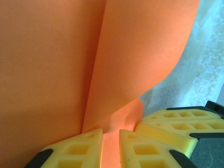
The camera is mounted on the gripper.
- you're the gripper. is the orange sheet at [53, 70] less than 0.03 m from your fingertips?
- nope
